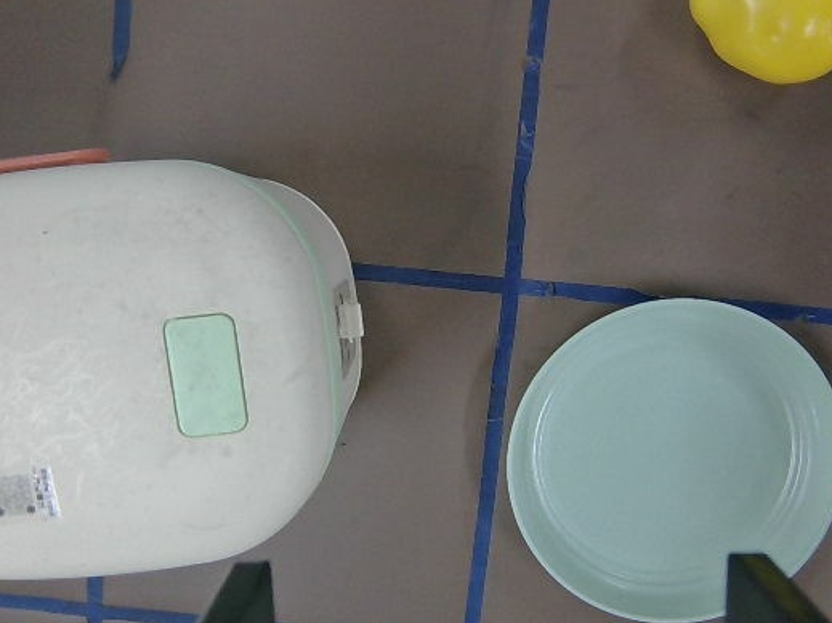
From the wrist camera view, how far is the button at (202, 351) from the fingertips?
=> roughly 6.0in
